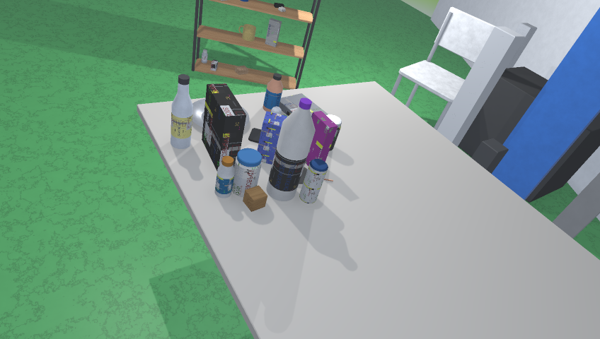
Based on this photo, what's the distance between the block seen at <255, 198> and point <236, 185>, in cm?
6.9cm
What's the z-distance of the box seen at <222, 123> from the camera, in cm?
104.7cm
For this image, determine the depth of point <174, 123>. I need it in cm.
113.2cm
